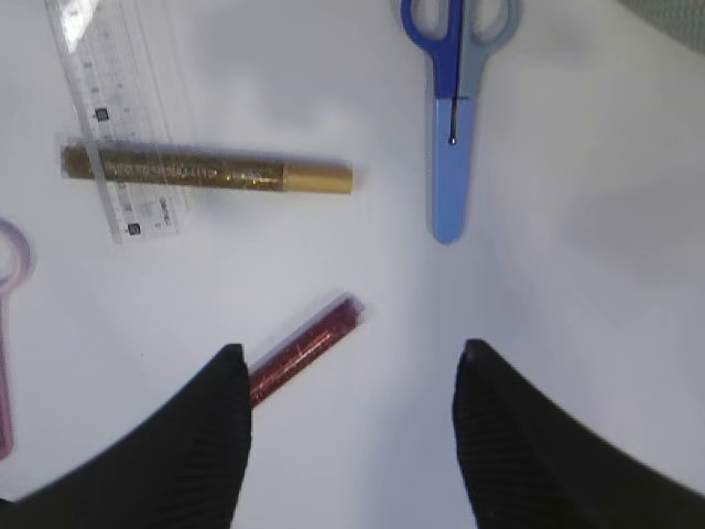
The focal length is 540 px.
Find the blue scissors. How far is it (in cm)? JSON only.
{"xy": [449, 109], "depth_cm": 25.3}
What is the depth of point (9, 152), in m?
0.25
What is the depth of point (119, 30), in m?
0.24
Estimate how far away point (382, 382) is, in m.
0.29
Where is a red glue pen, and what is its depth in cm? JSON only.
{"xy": [303, 353], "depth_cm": 27.1}
